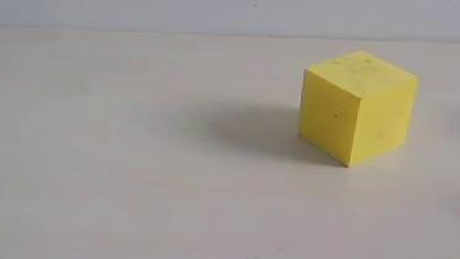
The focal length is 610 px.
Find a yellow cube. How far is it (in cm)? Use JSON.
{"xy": [358, 107], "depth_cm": 42.8}
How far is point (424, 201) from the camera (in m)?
0.423
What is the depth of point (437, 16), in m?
0.629
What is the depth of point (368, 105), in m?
0.432
